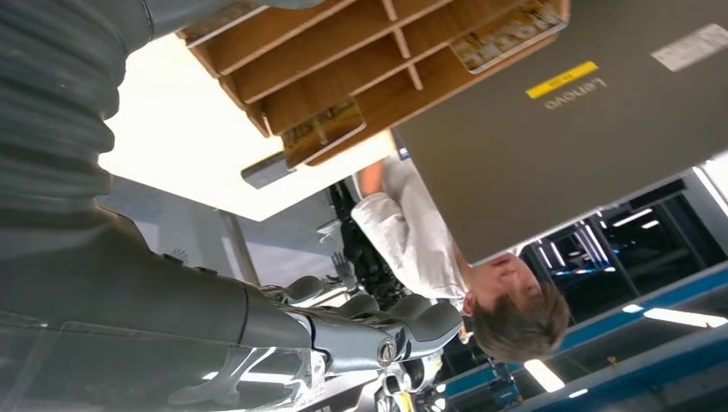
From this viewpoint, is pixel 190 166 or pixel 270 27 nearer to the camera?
pixel 270 27

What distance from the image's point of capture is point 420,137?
0.390m

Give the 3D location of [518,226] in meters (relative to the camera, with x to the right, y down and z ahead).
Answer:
(0.135, 0.013, 0.322)

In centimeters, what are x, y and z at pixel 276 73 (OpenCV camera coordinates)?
(-4.8, -7.6, 20.4)

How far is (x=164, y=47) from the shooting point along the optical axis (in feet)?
0.908

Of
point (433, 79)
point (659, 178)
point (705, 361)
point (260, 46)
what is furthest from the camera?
point (705, 361)

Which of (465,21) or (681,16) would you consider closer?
(465,21)

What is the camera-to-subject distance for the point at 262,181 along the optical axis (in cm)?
51.4

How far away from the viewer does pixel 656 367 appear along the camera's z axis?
10.263ft

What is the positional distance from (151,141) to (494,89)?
1.159 ft

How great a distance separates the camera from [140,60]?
27.8cm

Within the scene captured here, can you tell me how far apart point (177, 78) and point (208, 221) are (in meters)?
1.293

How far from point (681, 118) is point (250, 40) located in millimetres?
355

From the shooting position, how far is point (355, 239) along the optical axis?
6.952 ft

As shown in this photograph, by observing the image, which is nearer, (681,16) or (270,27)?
(270,27)

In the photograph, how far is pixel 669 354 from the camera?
3.096 metres

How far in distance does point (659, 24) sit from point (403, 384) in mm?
1728

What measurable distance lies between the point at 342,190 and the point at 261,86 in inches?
82.32

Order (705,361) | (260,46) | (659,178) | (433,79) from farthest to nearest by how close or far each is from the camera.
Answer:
1. (705,361)
2. (659,178)
3. (433,79)
4. (260,46)

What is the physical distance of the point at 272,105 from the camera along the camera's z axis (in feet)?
0.771

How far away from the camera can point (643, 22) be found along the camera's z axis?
36.3cm

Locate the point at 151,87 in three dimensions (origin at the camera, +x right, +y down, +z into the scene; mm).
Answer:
(-177, -103, 306)

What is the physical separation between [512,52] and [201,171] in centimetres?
38.4
